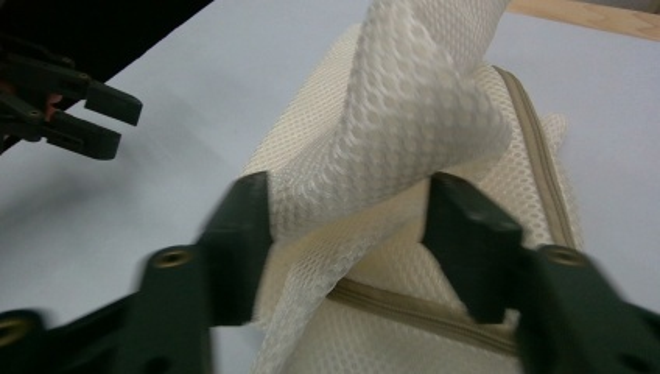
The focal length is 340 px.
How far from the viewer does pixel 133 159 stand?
34.3 centimetres

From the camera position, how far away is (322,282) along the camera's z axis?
0.160m

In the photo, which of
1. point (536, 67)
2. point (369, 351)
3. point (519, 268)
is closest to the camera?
point (519, 268)

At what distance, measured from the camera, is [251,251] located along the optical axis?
7.8 cm

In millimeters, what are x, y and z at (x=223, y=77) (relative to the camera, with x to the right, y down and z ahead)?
(-118, -125, 379)

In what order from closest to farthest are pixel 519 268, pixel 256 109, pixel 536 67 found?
pixel 519 268 → pixel 536 67 → pixel 256 109

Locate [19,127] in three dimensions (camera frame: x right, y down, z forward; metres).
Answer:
(-0.193, -0.038, 0.209)

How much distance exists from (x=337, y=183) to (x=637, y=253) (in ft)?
0.620

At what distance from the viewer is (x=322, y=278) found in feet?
0.525

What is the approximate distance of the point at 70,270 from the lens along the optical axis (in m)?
0.283

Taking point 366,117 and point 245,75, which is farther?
point 245,75

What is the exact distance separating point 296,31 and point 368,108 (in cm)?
34.6

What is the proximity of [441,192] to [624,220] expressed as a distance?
0.172m

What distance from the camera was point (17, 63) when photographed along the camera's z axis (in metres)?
0.241

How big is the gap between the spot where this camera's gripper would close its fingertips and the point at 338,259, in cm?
5.5

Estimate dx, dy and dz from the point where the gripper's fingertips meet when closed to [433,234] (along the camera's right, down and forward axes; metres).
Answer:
(0.022, 0.006, -0.012)

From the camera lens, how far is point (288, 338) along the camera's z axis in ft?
0.549

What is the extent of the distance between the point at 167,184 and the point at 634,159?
355 millimetres

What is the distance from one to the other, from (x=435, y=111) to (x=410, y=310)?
13.1 cm

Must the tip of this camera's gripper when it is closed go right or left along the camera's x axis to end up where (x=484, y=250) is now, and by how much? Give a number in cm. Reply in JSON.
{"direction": "right", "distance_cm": 2.7}

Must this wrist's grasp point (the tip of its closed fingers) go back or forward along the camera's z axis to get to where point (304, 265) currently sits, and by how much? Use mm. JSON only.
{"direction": "forward", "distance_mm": 56}

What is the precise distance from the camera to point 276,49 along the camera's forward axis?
0.384 m

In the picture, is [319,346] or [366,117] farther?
[319,346]

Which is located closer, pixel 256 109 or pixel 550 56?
pixel 550 56

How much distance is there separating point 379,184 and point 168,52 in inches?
17.67

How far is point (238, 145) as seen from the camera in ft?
1.027

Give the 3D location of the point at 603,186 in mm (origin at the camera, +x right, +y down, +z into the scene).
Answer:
(170, -1, 207)
